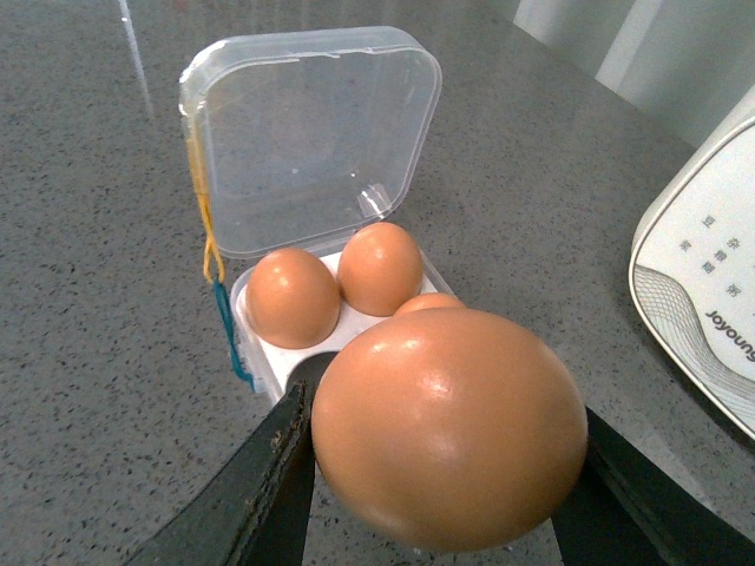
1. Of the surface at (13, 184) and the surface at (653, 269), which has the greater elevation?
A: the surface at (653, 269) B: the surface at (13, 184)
A: the surface at (653, 269)
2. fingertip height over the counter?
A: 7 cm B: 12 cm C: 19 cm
B: 12 cm
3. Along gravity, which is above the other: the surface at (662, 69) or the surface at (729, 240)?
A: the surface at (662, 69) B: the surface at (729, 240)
B: the surface at (729, 240)
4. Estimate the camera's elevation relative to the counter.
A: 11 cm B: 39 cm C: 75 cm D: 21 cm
D: 21 cm
